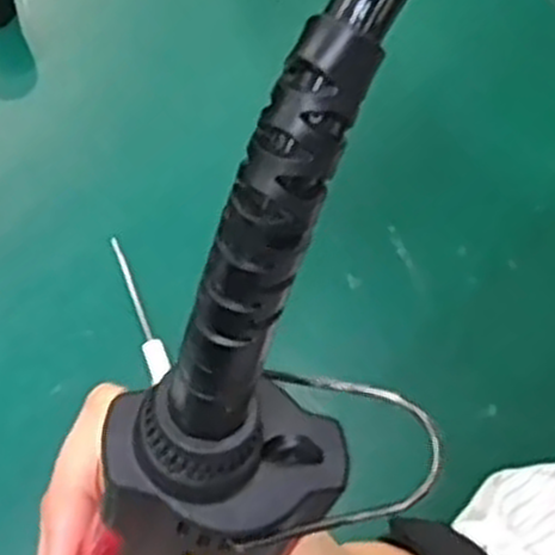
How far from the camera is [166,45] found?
1.836 feet

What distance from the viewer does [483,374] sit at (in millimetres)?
513

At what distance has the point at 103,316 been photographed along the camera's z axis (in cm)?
48.5

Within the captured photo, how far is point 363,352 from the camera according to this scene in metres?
0.504

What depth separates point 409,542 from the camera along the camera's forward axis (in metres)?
0.316

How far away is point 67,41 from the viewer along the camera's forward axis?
1.810ft

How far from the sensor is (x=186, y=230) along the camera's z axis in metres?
0.514

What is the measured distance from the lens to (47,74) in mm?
540

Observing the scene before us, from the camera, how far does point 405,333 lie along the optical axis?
51.3cm

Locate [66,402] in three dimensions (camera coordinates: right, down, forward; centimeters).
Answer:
(-10.8, 6.4, 46.4)
